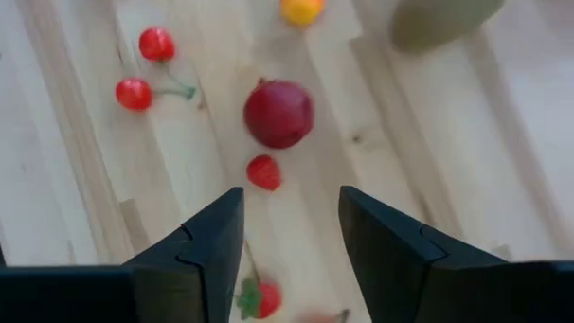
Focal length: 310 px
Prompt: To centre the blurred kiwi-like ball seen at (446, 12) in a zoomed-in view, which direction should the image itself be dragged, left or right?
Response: Left

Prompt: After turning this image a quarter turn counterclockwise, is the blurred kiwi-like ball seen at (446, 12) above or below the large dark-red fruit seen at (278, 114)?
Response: Above

